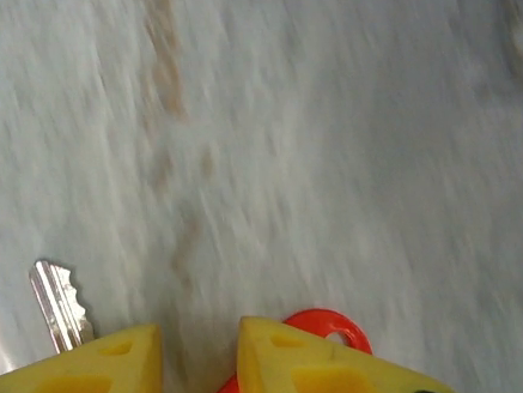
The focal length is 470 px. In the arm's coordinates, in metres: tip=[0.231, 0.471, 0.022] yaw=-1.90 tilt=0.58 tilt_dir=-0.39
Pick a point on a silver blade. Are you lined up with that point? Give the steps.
Silver blade: pixel (60, 303)
Where the gripper would land: (201, 341)
Error right in the picture ≈ -0.028 m
Error up in the picture ≈ 0.008 m
Picture right, in the arm's axes = (cos(yaw), sin(yaw)) = (cos(-1.90), sin(-1.90)) = (-0.323, -0.946)
Picture up, in the arm's axes = (-sin(yaw), cos(yaw)) = (0.946, -0.323)
Move = error right × picture right + error up × picture up = -0.028 × (-0.323, -0.946) + 0.008 × (0.946, -0.323) = (0.017, 0.024) m
Goal = tip + move = (0.231, 0.471) + (0.017, 0.024) = (0.248, 0.495) m
Length of the move = √(0.017² + 0.024²) = 0.029 m
Lined up (within 0.02 m)? 0.029 ≥ 0.02, so no
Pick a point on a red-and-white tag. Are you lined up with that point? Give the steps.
Red-and-white tag: pixel (327, 327)
Where the gripper would land: (201, 341)
Error right in the picture ≈ 0.026 m
Error up in the picture ≈ 0.001 m
Picture right, in the arm's axes = (cos(yaw), sin(yaw)) = (cos(-1.90), sin(-1.90)) = (-0.323, -0.946)
Picture up, in the arm's axes = (-sin(yaw), cos(yaw)) = (0.946, -0.323)
Move = error right × picture right + error up × picture up = 0.026 × (-0.323, -0.946) + 0.001 × (0.946, -0.323) = (-0.007, -0.025) m
Goal = tip + move = (0.231, 0.471) + (-0.007, -0.025) = (0.224, 0.446) m
Length of the move = √((-0.007)² + (-0.025)²) = 0.026 m
Lined up (within 0.02 m)? 0.026 ≥ 0.02, so no
